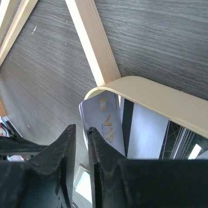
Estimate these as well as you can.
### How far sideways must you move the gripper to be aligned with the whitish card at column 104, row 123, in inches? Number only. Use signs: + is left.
-0.8

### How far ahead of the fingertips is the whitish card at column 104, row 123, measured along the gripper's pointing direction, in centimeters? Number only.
1.1

